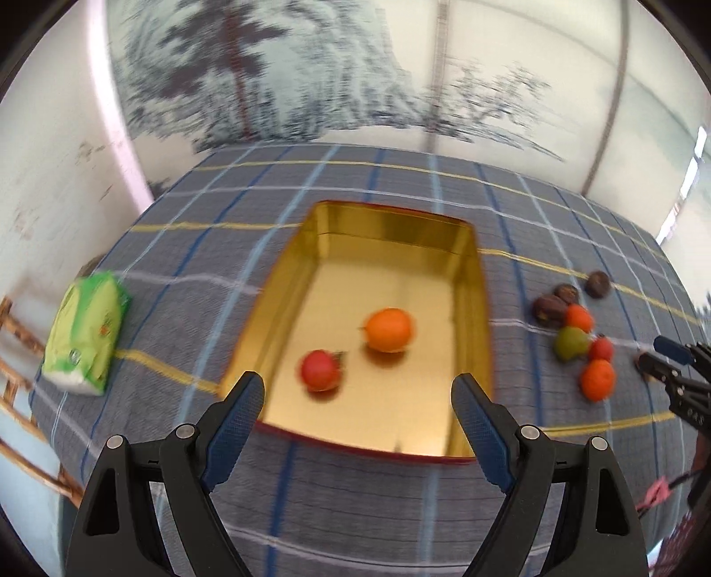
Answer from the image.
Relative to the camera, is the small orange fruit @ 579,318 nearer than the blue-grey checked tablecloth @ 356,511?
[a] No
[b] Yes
[a] No

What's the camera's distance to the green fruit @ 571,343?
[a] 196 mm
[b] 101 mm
[a] 196 mm

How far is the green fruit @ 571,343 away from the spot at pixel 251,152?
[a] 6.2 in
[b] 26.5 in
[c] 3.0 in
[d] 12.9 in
[b] 26.5 in

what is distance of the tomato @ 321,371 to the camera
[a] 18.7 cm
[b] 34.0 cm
[a] 18.7 cm

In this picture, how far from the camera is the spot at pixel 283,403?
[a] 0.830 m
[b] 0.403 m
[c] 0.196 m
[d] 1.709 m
[c] 0.196 m

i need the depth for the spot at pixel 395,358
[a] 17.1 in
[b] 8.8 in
[b] 8.8 in

